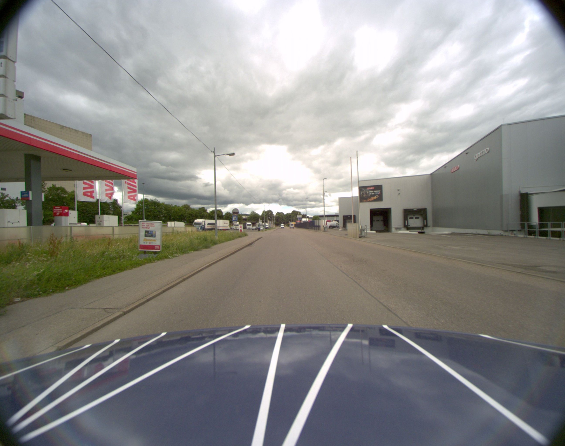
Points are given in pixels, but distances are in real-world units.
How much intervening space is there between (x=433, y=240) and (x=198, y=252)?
17.5 meters

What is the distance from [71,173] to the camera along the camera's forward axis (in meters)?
12.6

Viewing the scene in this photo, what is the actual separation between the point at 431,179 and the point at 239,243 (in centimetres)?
3435

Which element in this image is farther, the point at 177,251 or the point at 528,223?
the point at 528,223

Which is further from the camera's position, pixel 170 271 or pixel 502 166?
pixel 502 166

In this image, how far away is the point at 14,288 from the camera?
390 centimetres

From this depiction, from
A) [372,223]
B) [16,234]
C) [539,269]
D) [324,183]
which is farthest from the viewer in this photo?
[372,223]

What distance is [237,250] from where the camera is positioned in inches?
497

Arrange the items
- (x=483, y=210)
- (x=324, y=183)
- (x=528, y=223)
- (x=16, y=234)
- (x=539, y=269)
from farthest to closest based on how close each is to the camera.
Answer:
(x=324, y=183) → (x=483, y=210) → (x=528, y=223) → (x=16, y=234) → (x=539, y=269)

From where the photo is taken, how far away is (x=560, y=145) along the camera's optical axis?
15.7m

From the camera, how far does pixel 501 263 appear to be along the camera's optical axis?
6.94 metres

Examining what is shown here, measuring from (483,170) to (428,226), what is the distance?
15528 mm

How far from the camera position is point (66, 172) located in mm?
12226

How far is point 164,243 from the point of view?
9.99 meters

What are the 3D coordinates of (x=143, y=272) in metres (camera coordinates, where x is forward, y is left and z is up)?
(6.66, 4.69, -1.59)

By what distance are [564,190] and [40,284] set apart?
2620 cm

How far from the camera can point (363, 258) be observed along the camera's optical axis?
354 inches

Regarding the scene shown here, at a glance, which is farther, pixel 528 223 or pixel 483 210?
pixel 483 210

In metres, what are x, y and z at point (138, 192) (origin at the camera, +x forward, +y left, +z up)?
(31.18, 22.87, 5.10)

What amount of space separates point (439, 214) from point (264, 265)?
3377 cm

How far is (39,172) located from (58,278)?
912 cm

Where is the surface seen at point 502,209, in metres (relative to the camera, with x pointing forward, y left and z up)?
(16.93, -18.67, 1.38)

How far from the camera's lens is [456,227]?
82.9 ft
